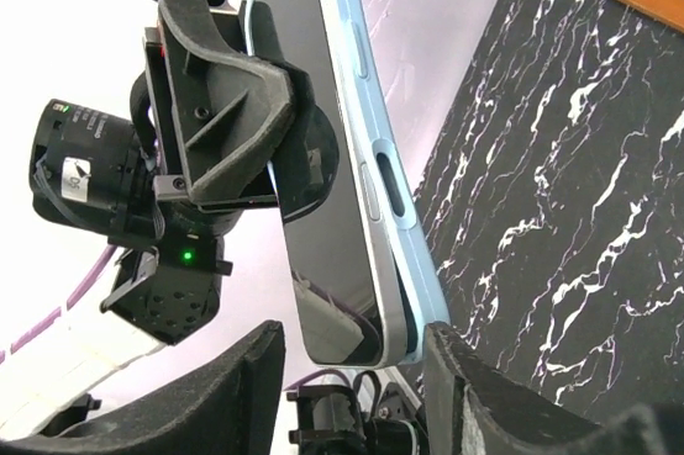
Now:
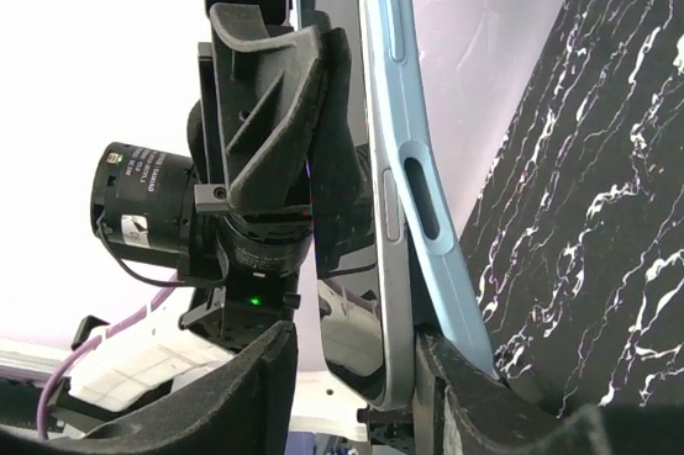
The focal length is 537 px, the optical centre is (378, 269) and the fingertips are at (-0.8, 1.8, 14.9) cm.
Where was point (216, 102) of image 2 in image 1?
[170, 97]
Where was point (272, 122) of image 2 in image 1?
[233, 130]
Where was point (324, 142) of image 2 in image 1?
[284, 155]
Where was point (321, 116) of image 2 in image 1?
[284, 140]
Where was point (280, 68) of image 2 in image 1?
[243, 87]
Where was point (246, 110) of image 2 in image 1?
[202, 108]
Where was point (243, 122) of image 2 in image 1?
[203, 124]
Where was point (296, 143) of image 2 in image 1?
[260, 157]
